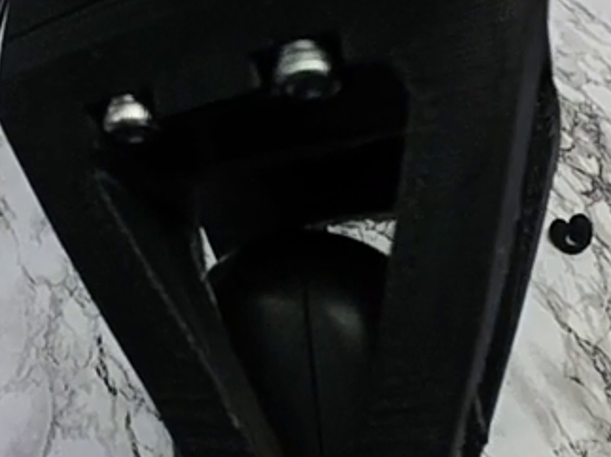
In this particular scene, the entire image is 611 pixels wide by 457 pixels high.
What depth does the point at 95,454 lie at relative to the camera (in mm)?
242

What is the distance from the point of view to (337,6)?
6.0cm

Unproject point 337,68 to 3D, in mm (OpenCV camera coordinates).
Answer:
(3, -16, 62)

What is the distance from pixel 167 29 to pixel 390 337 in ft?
0.128

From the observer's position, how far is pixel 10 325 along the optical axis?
272 mm

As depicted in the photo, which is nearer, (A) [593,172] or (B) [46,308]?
(B) [46,308]

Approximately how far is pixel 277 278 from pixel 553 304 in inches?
11.39

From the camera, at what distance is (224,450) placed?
0.071 m

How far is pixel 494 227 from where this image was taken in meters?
0.059

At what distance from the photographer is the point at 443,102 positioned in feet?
0.190

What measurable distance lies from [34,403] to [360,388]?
22.5 cm

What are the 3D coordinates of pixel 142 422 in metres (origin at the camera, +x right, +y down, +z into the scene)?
(-0.067, 0.080, 0.256)

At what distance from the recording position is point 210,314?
0.076m

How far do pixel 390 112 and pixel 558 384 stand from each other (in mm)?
274

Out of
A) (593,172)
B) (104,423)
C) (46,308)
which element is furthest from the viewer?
(593,172)

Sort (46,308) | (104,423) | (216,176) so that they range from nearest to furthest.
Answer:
1. (216,176)
2. (104,423)
3. (46,308)

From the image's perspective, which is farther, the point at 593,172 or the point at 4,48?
the point at 593,172

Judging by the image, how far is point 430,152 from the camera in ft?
0.194

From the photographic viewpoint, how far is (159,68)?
2.63 inches

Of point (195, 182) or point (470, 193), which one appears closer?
point (470, 193)

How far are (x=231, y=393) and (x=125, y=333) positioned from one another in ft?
0.047

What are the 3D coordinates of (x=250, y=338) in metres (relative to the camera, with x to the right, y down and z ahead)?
(-0.006, 0.013, 0.076)

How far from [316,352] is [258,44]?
0.034 metres
